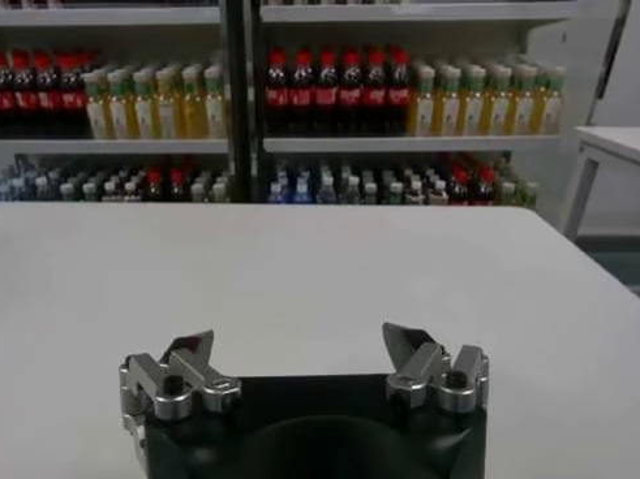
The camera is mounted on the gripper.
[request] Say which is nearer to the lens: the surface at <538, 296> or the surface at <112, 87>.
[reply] The surface at <538, 296>
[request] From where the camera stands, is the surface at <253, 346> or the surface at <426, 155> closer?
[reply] The surface at <253, 346>
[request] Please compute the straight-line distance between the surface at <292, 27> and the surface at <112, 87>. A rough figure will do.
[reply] 0.6 meters
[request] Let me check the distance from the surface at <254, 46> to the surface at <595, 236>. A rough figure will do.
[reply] 1.8 meters
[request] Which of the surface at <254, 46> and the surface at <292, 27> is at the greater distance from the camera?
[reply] The surface at <292, 27>
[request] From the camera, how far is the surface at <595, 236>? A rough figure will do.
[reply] 2.1 meters
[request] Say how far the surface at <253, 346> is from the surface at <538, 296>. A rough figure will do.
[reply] 0.3 meters
